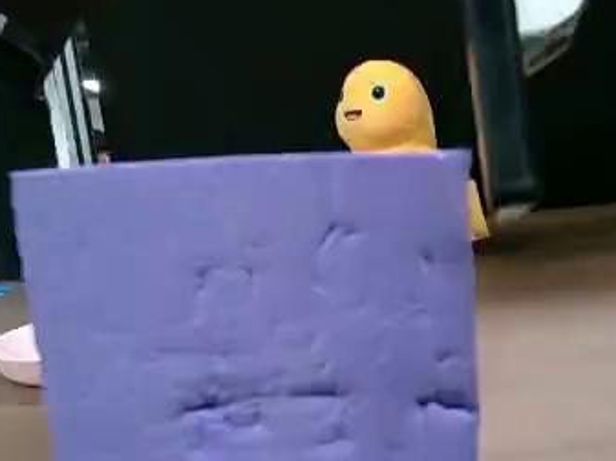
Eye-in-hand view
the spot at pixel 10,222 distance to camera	7 inches
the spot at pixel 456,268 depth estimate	4 inches
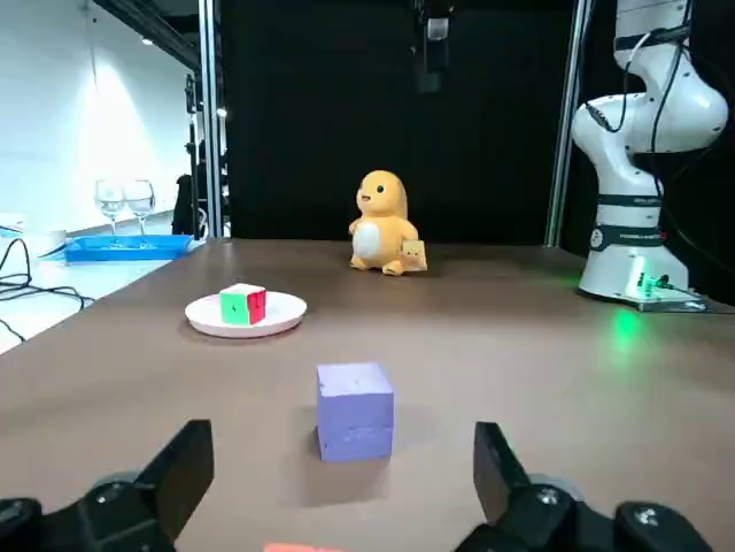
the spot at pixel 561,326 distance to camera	29 inches
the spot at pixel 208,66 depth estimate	54 inches
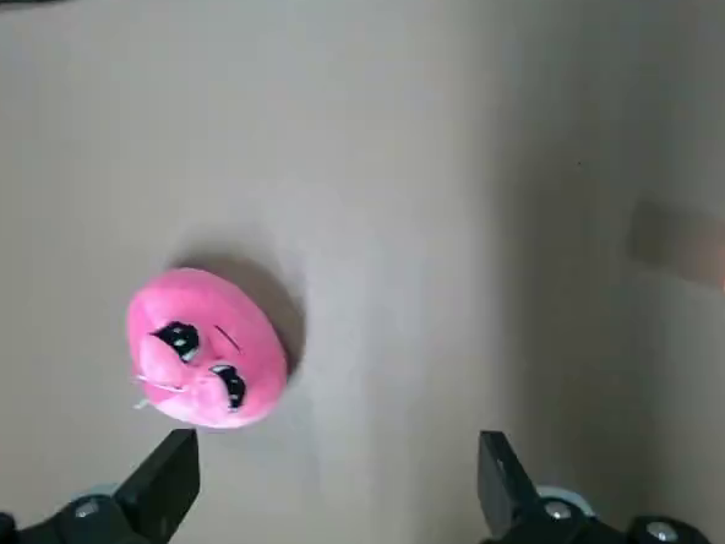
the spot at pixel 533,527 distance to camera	4 inches
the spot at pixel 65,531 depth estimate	4 inches
